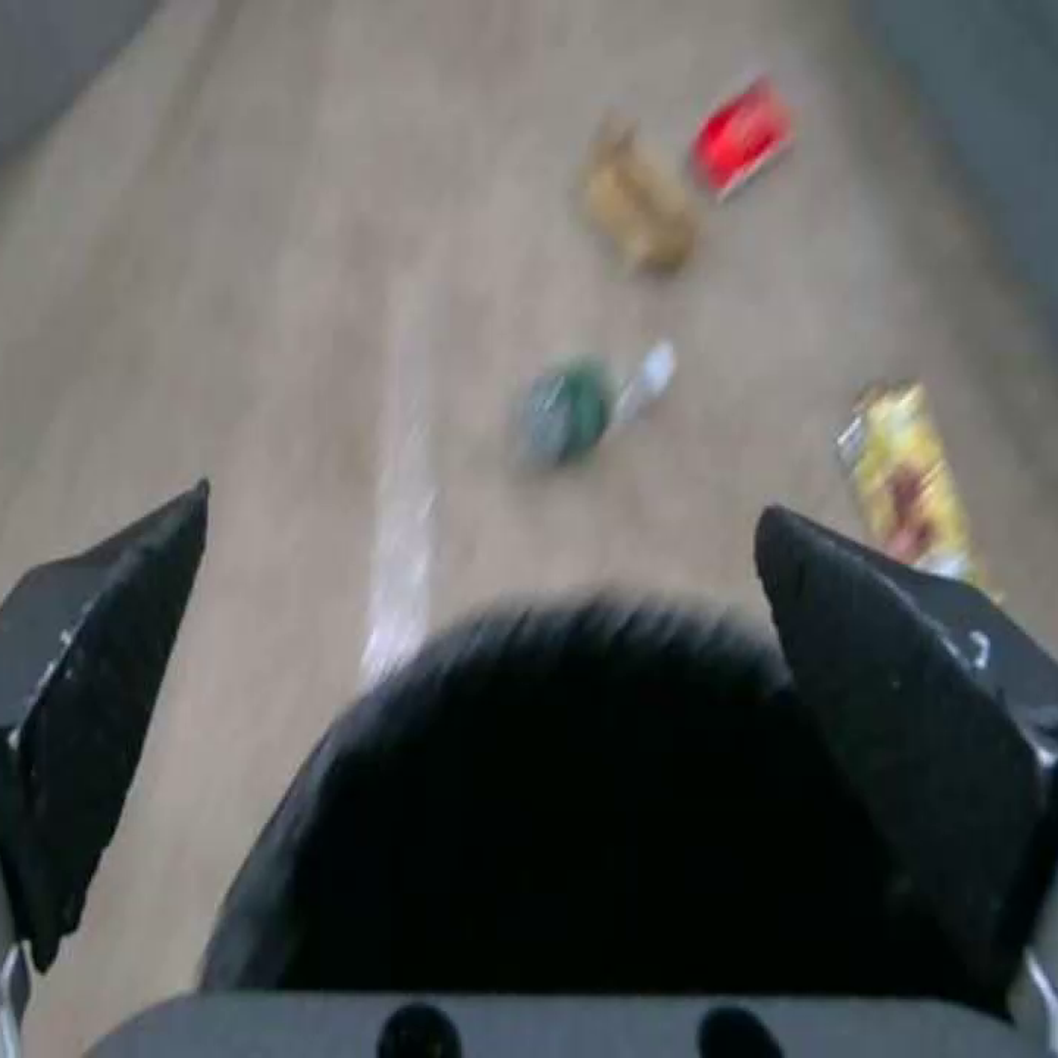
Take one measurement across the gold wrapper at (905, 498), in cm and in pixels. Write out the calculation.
Real span ~ 9.5 cm
Edges: (862, 513), (952, 482)
Span in pixels = sqrt((952 - 862)**2 + (513 - 482)**2) = 95 px
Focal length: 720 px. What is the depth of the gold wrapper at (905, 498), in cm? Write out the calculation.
Depth = focal length * real span / span in pixels = 720 * 9.5 / 95 = 72.0 cm
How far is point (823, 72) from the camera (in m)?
1.157
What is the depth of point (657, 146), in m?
1.000
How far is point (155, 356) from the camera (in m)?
0.723
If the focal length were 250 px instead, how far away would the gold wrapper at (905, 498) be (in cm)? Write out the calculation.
Depth = focal length * real span / span in pixels = 250 * 9.5 / 95 = 25.0 cm
